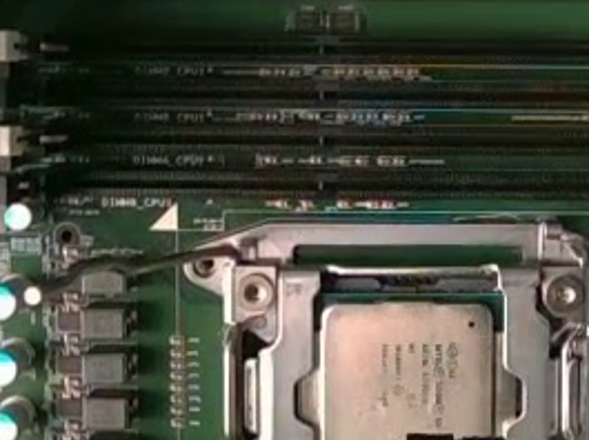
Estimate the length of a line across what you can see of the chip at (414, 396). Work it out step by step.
True size ≈ 3.8 cm
Endpoints: (323, 396), (492, 396)
Size in pixels = 492 - 323 = 169 px
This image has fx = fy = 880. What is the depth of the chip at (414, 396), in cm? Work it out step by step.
Depth = focal length * true size / size in pixels = 880 * 3.8 / 169 = 19.8 cm
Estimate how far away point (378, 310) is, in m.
0.195
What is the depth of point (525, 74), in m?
0.200
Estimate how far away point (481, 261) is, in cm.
20.1
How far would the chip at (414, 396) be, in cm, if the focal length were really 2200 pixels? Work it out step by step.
Depth = focal length * true size / size in pixels = 2200 * 3.8 / 169 = 49.5 cm
